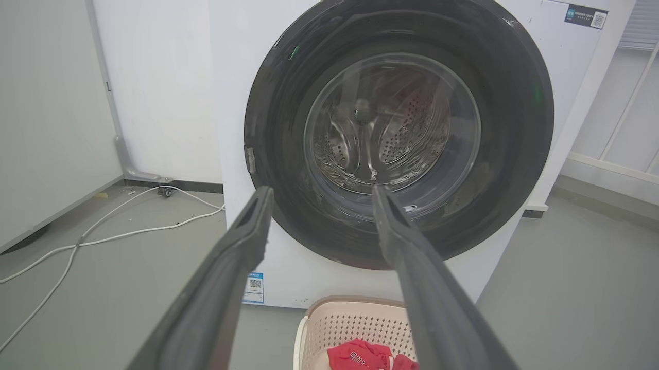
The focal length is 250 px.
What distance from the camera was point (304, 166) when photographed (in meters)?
0.477

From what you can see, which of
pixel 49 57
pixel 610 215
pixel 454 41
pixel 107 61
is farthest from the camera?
pixel 610 215

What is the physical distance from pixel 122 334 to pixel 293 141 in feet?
2.091

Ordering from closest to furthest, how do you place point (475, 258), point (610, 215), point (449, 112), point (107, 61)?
1. point (449, 112)
2. point (475, 258)
3. point (107, 61)
4. point (610, 215)

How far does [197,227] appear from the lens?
96.8cm

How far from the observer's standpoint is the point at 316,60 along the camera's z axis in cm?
37.6

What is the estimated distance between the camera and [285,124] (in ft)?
1.390

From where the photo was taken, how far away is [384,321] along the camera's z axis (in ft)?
1.879

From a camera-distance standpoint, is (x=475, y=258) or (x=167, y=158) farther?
(x=167, y=158)

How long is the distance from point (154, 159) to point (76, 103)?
0.341 meters

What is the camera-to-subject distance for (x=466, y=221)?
1.518ft

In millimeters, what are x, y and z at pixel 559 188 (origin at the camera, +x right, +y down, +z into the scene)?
(1406, 59, 1489)

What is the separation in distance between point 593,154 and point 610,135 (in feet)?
0.418

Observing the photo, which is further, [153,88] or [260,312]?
[153,88]

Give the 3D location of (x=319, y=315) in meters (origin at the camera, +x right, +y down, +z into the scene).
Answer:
(-0.016, 0.295, 0.546)

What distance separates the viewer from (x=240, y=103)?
426 mm

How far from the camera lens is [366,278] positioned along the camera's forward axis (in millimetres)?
599

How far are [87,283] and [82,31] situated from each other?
86.1cm

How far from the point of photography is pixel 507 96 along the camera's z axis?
1.205 ft

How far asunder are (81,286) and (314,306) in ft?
2.299

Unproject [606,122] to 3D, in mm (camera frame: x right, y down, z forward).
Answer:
(1460, -301, 1249)

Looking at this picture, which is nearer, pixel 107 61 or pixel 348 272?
pixel 348 272

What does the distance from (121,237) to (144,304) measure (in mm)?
356
